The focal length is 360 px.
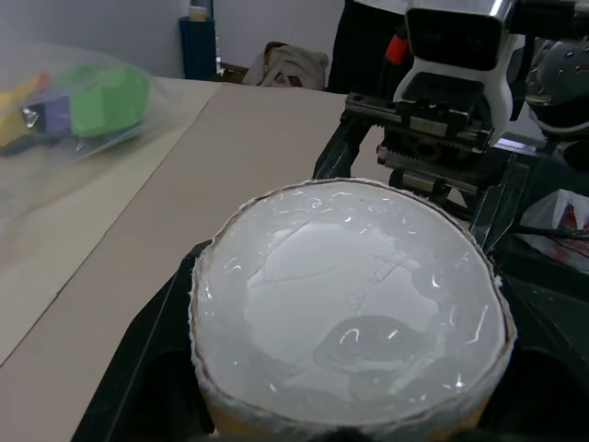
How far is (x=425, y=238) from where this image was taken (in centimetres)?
6.7

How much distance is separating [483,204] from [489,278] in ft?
0.332

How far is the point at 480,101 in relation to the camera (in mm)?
164

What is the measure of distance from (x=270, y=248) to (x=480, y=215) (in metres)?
0.112

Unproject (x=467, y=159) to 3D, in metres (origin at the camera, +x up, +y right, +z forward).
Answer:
(0.031, 0.086, 0.179)

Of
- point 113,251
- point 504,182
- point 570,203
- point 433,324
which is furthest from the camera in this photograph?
point 570,203

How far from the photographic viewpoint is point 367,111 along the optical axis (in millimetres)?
180

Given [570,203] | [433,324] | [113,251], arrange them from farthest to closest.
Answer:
[570,203] > [113,251] > [433,324]

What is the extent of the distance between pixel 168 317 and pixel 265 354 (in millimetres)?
18

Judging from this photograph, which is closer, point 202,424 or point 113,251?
point 202,424

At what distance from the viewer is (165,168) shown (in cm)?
45.2

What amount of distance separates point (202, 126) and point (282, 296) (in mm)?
533

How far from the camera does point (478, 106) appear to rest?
16.3 centimetres

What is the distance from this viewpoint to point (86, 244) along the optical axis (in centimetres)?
34.4

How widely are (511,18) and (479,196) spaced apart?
0.241 feet

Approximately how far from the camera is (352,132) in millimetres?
185

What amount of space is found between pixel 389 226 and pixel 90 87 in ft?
1.729

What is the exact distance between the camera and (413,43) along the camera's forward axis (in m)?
0.165

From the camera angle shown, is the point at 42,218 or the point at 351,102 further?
the point at 42,218

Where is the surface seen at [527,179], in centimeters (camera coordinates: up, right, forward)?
(1.8, 10.0, 15.4)

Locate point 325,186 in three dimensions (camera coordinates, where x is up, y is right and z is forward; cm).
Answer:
(0.7, 0.6, 7.6)

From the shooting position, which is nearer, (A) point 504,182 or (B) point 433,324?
(B) point 433,324

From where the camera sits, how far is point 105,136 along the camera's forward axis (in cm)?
45.0
